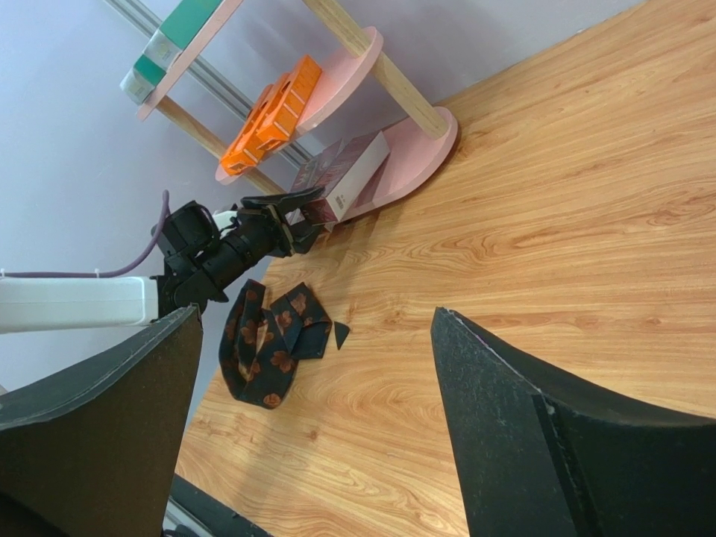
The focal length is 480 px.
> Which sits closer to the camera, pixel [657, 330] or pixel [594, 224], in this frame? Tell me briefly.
Pixel [657, 330], by the look of it.
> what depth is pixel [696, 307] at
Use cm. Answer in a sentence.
I'd estimate 36.5 centimetres.
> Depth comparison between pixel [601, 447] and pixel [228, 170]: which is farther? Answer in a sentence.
Pixel [228, 170] lies farther out.
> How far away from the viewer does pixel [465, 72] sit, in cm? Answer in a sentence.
That's 77.1 centimetres.
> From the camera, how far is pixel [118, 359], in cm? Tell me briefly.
9.8 centimetres, roughly.
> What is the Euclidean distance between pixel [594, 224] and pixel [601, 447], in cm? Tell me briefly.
About 45.4 centimetres.
